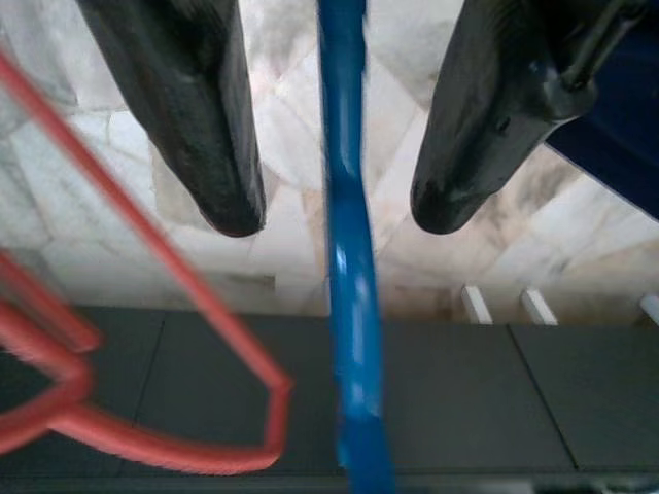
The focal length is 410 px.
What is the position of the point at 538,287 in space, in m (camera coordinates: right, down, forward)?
(0.603, 0.100, 1.178)

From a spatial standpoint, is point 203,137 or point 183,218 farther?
point 183,218

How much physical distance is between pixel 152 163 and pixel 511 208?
2.694 feet

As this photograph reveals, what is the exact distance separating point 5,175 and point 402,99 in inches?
33.11

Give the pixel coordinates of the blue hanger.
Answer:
(350, 258)

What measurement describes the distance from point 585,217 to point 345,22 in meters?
1.13

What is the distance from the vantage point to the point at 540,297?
1.18 meters

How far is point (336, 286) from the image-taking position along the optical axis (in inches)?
3.19

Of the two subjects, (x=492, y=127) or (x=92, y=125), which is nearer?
(x=492, y=127)

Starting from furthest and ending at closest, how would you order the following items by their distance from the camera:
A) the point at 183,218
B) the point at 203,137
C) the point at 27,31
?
the point at 183,218, the point at 27,31, the point at 203,137

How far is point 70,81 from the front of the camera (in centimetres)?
73.8

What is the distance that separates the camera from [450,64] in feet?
0.25

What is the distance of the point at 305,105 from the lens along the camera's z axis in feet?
2.57

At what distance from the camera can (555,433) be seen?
75.1 cm

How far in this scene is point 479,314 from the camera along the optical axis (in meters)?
1.08

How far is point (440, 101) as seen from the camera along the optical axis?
8.0 centimetres

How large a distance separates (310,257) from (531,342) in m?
0.55

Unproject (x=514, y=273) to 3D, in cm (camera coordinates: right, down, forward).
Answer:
(51.1, 5.5, 113.0)
